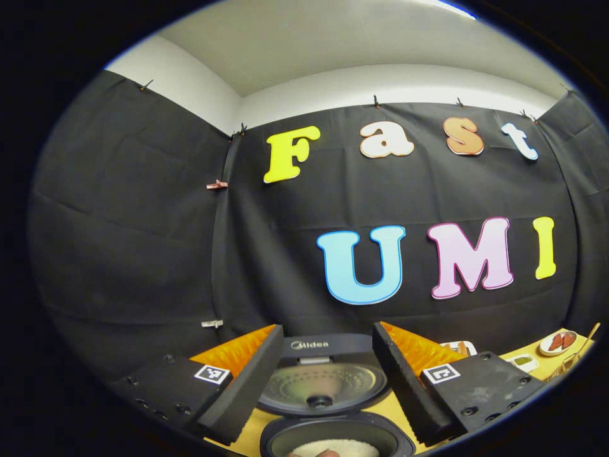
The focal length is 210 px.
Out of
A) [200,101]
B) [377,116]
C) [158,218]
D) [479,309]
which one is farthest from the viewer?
[200,101]

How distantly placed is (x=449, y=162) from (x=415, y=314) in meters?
0.681

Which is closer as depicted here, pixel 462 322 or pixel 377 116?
pixel 462 322

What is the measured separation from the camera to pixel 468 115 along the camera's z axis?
1.950 feet

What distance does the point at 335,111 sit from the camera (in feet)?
2.943

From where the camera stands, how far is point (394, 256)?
0.651 m

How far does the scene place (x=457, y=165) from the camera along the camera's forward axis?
1.983ft

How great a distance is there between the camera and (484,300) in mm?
470

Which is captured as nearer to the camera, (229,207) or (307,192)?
(307,192)

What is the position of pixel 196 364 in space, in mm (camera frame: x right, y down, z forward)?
(-57, 75, 68)

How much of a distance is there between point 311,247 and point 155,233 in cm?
61.4

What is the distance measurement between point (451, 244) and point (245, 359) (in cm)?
73.9

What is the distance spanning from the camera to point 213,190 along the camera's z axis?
916 millimetres

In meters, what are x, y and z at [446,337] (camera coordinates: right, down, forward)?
(0.488, 0.441, 0.479)

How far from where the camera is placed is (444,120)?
2.120ft

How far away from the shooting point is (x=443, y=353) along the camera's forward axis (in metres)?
0.070

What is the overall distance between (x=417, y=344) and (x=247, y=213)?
0.866 metres
